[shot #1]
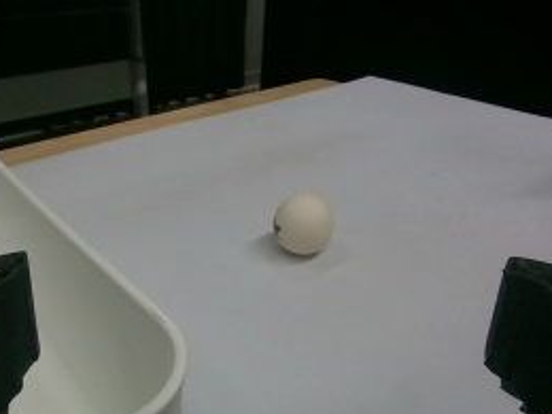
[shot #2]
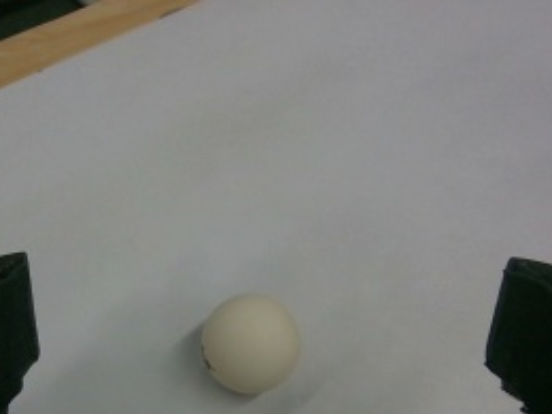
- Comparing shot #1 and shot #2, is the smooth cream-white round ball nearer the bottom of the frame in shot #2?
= yes
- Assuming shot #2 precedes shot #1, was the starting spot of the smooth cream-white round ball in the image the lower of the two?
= yes
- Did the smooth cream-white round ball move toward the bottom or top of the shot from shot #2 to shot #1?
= top
